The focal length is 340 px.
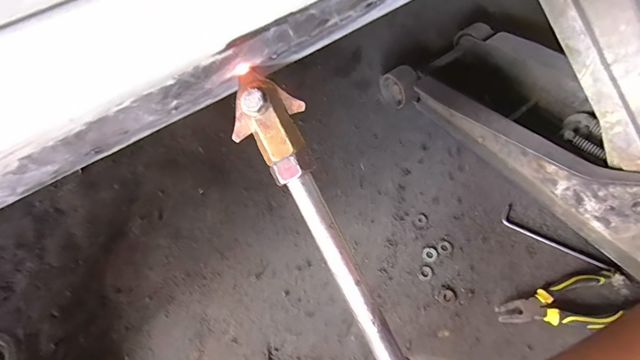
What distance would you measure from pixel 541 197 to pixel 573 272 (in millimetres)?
130

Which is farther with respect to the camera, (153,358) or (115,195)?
(115,195)

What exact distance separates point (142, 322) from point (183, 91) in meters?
0.49

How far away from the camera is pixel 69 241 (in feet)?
2.01

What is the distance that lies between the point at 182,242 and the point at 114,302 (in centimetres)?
13.6

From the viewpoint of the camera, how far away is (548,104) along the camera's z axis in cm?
69.2

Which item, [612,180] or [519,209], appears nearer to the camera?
[612,180]

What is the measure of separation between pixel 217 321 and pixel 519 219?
54.3 cm

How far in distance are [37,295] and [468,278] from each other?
2.326 ft

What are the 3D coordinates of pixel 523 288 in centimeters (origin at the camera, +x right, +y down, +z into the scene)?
(32.2, 17.2, 54.0)

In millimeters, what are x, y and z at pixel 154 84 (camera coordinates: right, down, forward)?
(-74, -43, 153)

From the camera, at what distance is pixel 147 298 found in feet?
1.82

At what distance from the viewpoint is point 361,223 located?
2.011 feet

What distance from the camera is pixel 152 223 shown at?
2.056 ft

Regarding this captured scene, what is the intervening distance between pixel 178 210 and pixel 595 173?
26.45 inches

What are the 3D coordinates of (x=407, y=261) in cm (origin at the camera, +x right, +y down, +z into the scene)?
(14.6, 13.6, 57.0)

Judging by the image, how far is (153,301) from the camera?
551 mm

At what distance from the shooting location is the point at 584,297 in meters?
0.53

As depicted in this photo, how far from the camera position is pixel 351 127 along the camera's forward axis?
0.74 metres

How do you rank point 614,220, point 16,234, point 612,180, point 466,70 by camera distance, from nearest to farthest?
1. point 612,180
2. point 614,220
3. point 16,234
4. point 466,70

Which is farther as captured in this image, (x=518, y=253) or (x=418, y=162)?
(x=418, y=162)

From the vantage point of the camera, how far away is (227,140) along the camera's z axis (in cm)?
70.2

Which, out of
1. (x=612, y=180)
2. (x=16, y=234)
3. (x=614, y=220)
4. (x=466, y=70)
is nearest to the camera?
(x=612, y=180)
